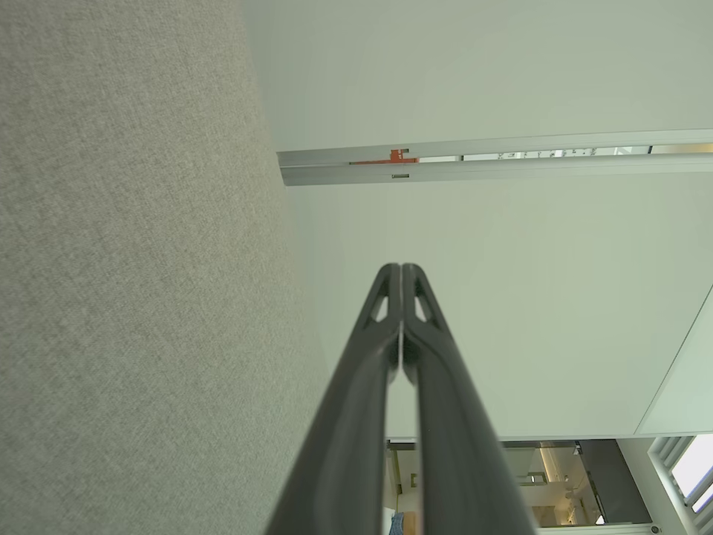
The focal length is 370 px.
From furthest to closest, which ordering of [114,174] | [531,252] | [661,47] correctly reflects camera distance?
[531,252], [661,47], [114,174]

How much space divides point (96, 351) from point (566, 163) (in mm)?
779

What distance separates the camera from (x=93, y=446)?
17.6 cm

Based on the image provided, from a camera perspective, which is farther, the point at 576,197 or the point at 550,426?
the point at 550,426

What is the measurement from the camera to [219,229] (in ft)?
0.910

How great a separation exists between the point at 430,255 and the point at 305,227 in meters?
0.299

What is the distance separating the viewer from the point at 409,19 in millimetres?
582

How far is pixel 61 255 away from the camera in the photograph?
161mm

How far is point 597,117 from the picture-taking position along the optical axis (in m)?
0.620

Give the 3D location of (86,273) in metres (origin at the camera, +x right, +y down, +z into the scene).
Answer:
(-0.123, 0.003, 0.173)

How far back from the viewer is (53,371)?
159 mm

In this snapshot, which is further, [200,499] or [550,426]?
[550,426]

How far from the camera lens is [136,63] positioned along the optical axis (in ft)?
0.658

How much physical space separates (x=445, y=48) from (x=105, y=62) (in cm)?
57.3

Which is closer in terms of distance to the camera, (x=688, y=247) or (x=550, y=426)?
(x=688, y=247)

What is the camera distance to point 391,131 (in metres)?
0.695

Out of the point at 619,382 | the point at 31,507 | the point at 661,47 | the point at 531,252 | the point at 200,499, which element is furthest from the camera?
the point at 619,382

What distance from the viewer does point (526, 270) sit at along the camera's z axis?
32.91 inches

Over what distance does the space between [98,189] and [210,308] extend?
0.110 metres

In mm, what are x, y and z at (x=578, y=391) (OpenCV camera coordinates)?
(690, 385, 1064)

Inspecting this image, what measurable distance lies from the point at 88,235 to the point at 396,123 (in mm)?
610

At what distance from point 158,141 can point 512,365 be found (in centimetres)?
105.6

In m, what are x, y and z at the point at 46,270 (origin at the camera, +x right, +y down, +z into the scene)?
(-0.127, 0.001, 0.156)
